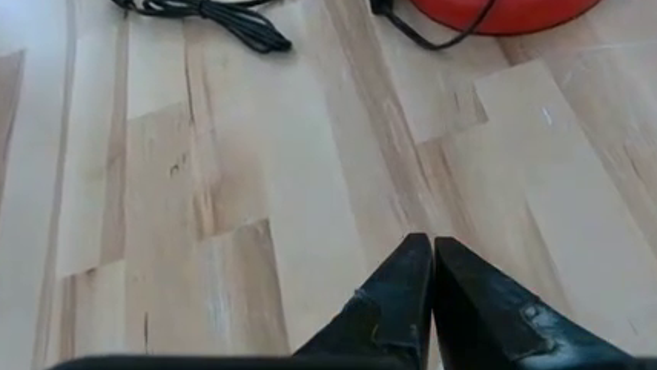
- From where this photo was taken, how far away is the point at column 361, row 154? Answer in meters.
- 0.289 meters.
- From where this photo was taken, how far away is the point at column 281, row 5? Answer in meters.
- 0.370 meters.
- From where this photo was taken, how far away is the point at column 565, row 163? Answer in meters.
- 0.249 meters.
